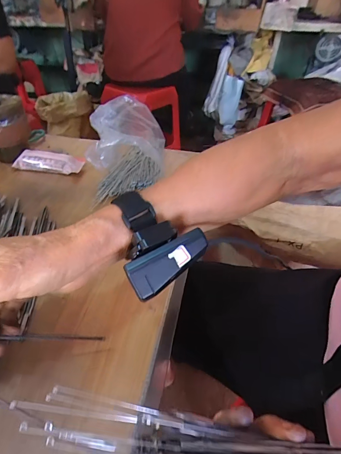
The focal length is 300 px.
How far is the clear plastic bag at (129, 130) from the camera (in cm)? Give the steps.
Edges: (87, 149), (164, 149)
Physical size ≈ 14.7 cm
Size in pixels = 164 - 87 = 77 px
Depth = focal length · physical size / size in pixels = 300 · 14.7 / 77 = 57.3 cm
